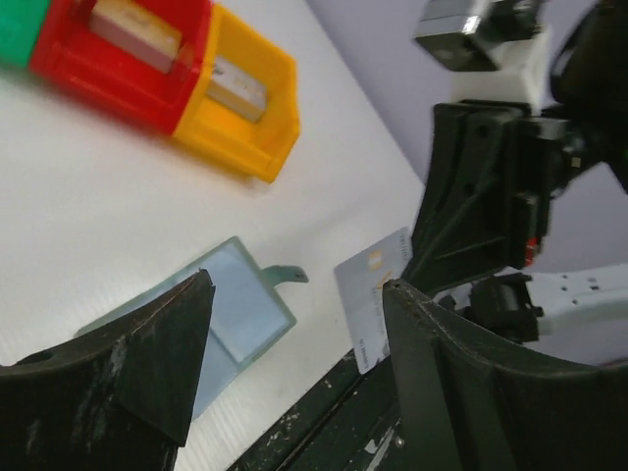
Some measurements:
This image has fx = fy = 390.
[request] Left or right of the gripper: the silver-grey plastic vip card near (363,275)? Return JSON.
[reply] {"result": "right"}
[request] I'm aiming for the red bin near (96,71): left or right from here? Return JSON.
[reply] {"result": "left"}
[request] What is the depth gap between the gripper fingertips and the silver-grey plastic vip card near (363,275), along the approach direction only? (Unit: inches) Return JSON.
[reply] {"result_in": 1.6}
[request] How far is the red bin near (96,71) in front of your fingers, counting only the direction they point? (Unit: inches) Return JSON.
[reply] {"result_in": 9.5}
